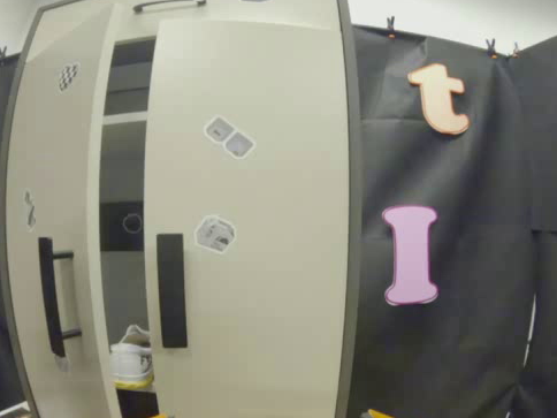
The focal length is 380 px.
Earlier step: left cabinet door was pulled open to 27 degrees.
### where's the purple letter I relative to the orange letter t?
The purple I is below the orange t on the black backdrop.

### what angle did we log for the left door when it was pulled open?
27 degrees

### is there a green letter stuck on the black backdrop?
no

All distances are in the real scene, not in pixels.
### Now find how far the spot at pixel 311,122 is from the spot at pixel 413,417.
42.7 inches

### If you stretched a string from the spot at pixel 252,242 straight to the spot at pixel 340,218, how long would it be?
4.6 inches

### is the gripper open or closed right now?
looks open

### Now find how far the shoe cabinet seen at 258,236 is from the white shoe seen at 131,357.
10.6 inches

